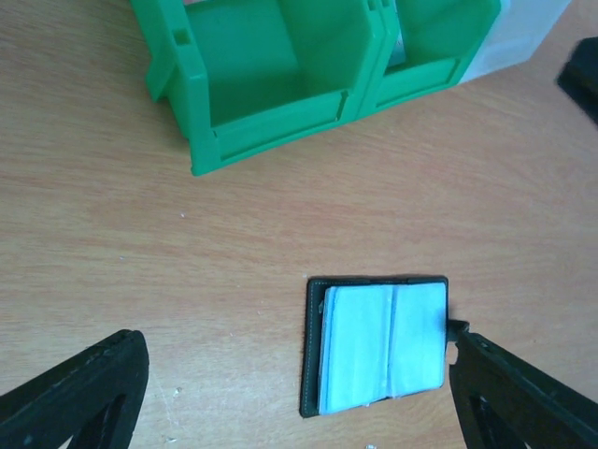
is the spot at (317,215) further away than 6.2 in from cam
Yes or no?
Yes.
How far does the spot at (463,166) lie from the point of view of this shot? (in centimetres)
Close to 36.5 cm.
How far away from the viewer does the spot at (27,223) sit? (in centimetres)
It's 19.0 cm away.
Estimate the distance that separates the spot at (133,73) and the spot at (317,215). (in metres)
Estimated: 0.154 m.
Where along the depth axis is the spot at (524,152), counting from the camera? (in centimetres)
Roughly 41.9 cm.
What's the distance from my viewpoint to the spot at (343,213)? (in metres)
Estimated at 0.291 m.
